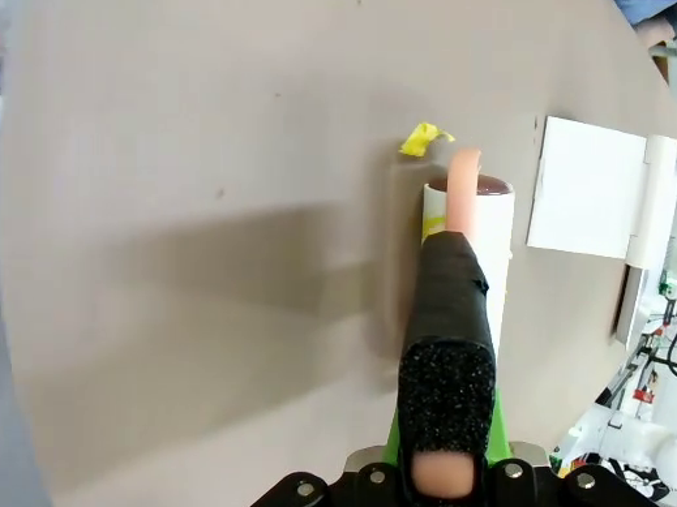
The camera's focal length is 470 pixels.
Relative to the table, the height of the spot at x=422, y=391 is 9.9 centimeters.
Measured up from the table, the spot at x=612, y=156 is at 4.9 centimeters.
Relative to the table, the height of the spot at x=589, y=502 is 13.6 centimeters.
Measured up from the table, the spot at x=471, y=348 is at 10.5 centimeters.
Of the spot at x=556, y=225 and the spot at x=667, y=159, the spot at x=556, y=225 is lower.
